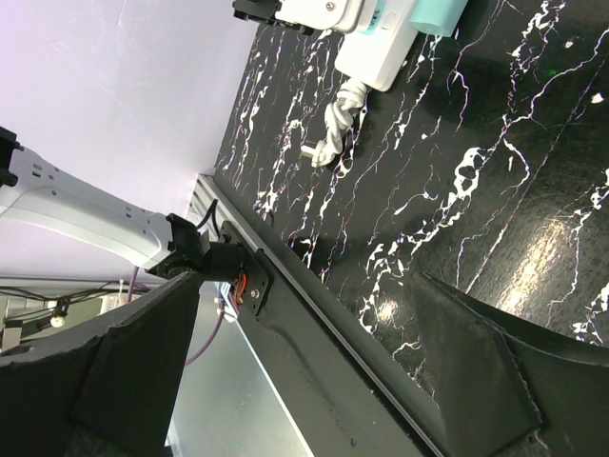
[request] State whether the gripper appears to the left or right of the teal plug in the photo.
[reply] left
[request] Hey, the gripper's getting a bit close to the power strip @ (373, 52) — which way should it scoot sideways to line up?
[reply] right
